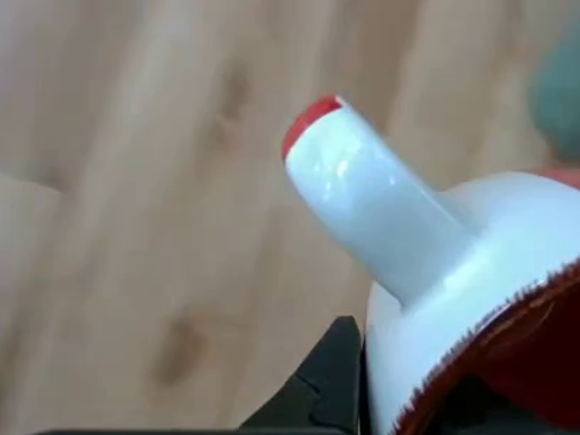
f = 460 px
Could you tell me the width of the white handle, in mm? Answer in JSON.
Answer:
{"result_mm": 14}
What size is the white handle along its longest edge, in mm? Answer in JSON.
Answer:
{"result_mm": 33}
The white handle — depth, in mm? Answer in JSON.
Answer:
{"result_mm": 66}
